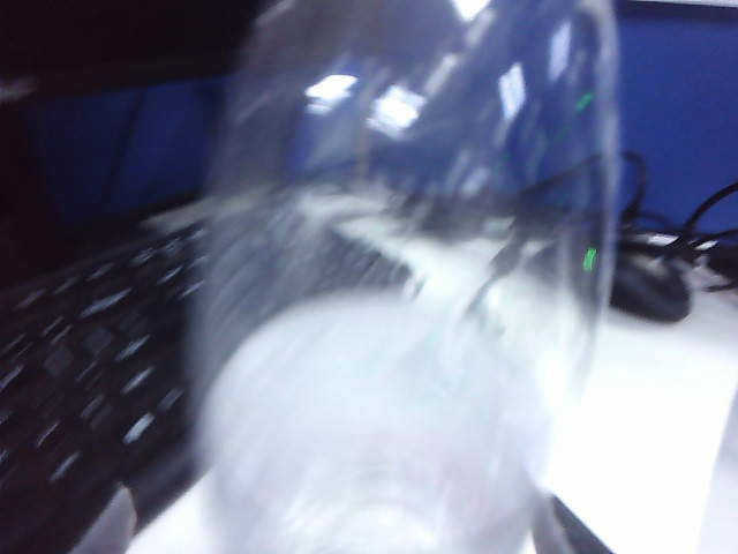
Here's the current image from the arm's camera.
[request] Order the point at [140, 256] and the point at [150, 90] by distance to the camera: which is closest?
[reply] The point at [140, 256]
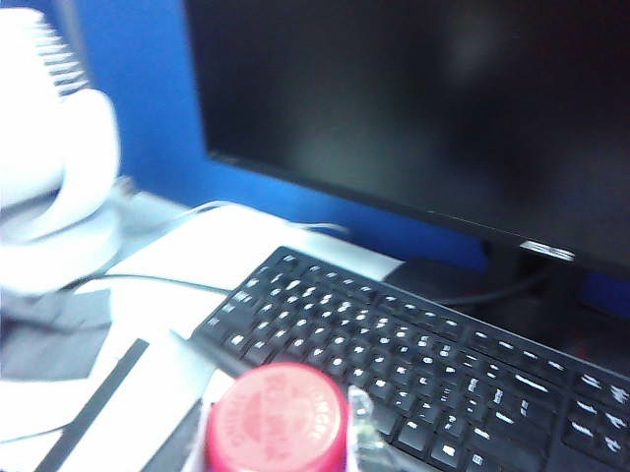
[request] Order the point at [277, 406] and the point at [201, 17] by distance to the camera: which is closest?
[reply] The point at [277, 406]
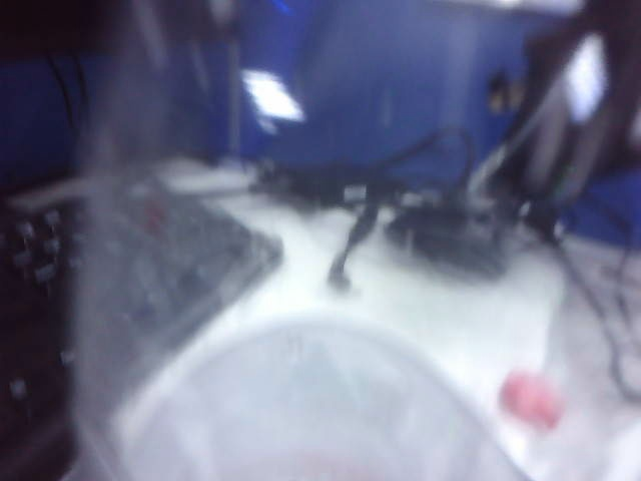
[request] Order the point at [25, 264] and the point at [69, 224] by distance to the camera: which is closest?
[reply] The point at [25, 264]
